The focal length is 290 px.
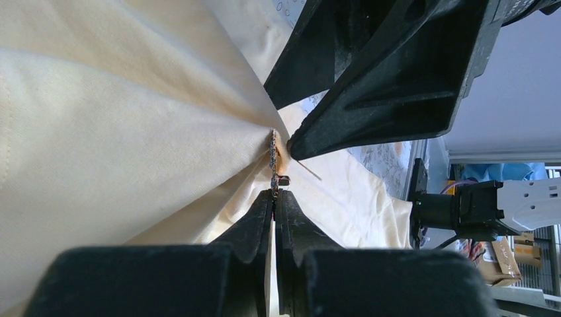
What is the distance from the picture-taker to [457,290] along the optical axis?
30 mm

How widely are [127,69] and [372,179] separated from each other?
12.71 inches

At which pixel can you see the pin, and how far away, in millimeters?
[308, 171], 269 millimeters

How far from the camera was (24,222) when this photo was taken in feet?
0.38

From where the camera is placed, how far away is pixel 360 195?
1.172 ft

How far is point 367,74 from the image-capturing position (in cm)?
11.6

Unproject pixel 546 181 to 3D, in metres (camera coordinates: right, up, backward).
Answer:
(0.351, -0.026, -0.374)

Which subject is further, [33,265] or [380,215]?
[380,215]

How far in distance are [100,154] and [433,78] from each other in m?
0.16

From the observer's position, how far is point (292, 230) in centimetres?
8.9

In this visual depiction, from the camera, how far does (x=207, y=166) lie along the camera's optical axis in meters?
0.14

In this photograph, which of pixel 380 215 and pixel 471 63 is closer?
pixel 471 63

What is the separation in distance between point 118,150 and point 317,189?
0.623ft

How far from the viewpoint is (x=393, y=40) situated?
10.6 centimetres

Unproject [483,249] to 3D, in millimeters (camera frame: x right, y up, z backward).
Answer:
(944, -414, -1314)

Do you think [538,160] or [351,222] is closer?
[351,222]

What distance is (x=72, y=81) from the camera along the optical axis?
12.6 cm

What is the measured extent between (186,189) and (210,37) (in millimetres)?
93

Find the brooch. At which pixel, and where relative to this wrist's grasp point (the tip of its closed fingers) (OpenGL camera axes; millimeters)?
(272, 158), offset (-2, 20, 15)

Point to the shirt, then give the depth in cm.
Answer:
[120, 133], 13.5 cm
